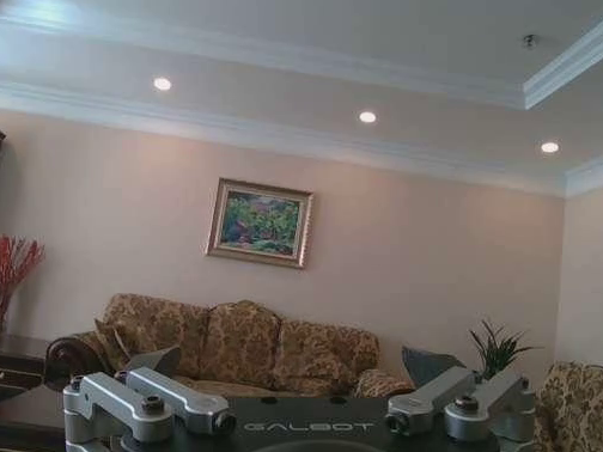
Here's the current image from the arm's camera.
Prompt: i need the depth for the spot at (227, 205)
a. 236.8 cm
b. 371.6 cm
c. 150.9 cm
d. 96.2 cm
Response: b

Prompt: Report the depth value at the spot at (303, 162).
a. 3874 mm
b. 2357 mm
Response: a

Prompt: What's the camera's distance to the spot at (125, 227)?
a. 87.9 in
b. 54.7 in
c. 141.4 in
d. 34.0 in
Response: c

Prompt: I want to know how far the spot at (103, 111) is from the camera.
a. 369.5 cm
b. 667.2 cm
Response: a

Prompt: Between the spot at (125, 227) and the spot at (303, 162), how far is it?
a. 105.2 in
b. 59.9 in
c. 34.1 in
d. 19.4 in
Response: b

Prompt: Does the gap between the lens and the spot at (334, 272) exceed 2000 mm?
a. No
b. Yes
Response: b

